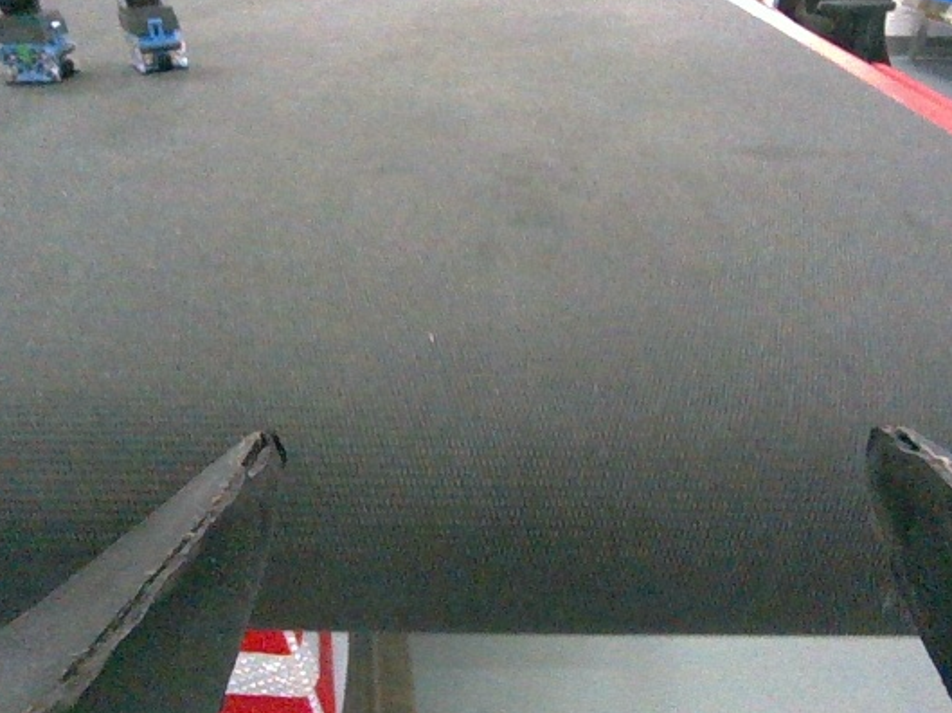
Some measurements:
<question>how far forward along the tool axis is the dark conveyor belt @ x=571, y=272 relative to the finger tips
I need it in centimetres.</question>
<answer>About 14.7 centimetres</answer>
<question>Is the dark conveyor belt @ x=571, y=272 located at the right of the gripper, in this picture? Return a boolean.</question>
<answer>True</answer>
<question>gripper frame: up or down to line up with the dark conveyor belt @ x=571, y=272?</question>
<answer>Down</answer>
